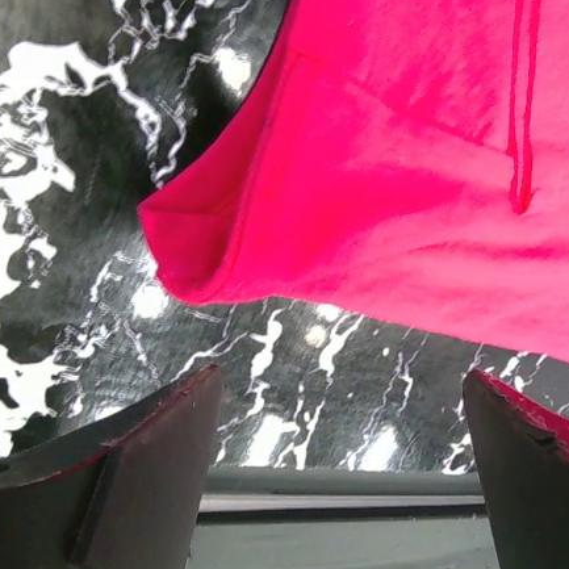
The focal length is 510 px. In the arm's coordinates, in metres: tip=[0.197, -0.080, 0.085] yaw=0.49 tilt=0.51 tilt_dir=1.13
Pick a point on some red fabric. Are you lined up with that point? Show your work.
Red fabric: pixel (523, 170)
Spot straight below the gripper: (281, 286)
Gap right in the picture ≈ 0.110 m
Gap up in the picture ≈ 0.031 m
Picture right, in the arm's axes = (cos(yaw), sin(yaw)) = (cos(0.49), sin(0.49)) = (0.882, 0.471)
Picture up, in the arm's axes = (-sin(yaw), cos(yaw)) = (-0.471, 0.882)
Move = gap right × picture right + gap up × picture up = 0.110 × (0.882, 0.471) + 0.031 × (-0.471, 0.882) = (0.082, 0.079) m
New position = tip + move = (0.197, -0.080) + (0.082, 0.079) = (0.279, -0.001) m
Length of the move = √(0.082² + 0.079²) = 0.114 m
Lined up (within 0.02 m)? 0.114 ≥ 0.02, so no
